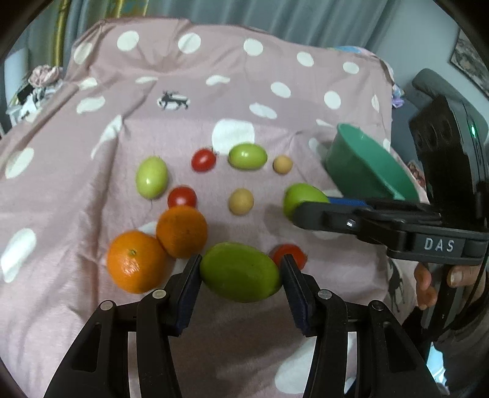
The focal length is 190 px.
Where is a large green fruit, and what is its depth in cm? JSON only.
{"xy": [240, 275], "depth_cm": 9.8}
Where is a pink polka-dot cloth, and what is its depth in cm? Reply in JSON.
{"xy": [92, 189], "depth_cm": 13.0}
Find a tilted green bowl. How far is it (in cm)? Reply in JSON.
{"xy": [361, 171], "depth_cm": 21.3}
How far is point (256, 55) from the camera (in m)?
0.450
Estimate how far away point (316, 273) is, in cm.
17.6
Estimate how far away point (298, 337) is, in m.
0.117
